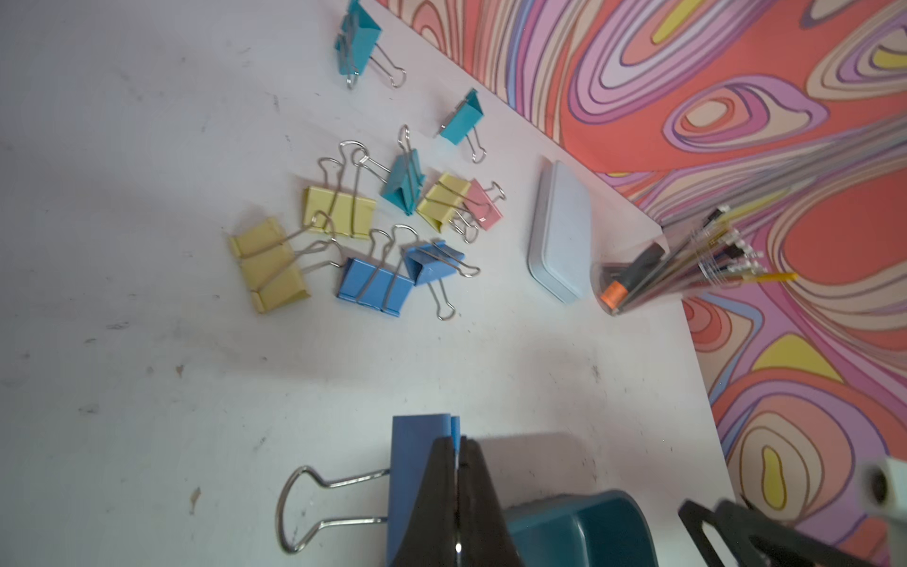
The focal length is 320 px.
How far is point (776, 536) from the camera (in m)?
0.171
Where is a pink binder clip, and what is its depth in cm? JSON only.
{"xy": [480, 203], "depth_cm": 34.8}
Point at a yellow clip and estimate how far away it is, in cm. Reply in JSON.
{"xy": [439, 203], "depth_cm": 30.8}
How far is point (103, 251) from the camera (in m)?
0.170
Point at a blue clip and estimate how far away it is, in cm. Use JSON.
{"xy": [430, 258], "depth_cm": 28.2}
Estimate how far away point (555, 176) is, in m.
0.453
